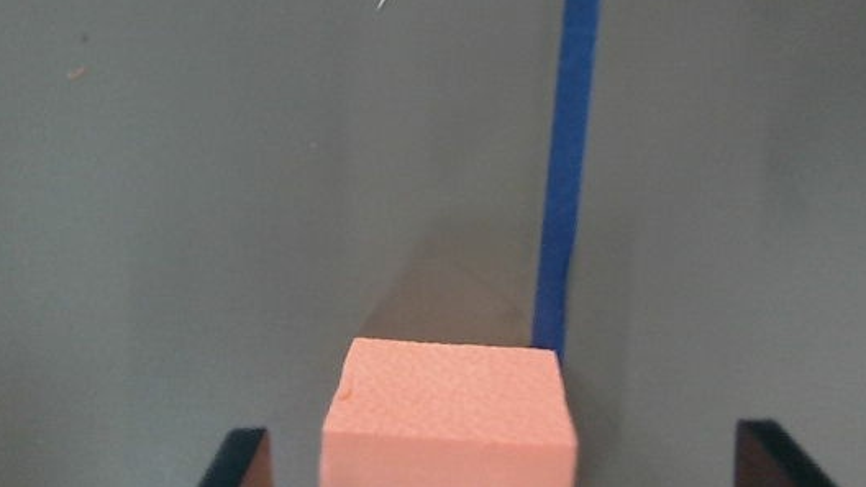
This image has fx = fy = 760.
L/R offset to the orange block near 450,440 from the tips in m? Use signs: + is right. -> -0.010
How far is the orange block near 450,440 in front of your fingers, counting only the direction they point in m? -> 0.006
